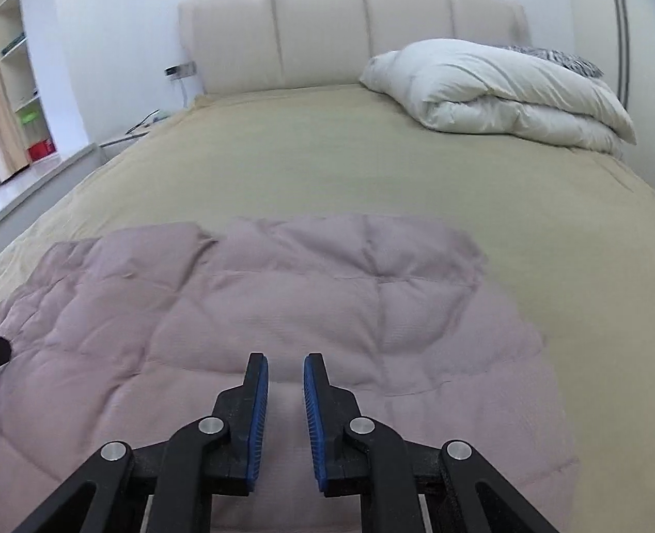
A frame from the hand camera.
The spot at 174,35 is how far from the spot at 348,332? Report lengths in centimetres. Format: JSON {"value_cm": 189.8}
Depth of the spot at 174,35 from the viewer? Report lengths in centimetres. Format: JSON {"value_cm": 127.6}
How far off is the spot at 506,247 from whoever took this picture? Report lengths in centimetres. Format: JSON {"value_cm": 40.7}
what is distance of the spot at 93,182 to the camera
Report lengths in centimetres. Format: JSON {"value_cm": 75.8}
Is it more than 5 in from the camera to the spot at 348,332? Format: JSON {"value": true}
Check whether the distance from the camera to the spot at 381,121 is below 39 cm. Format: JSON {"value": false}
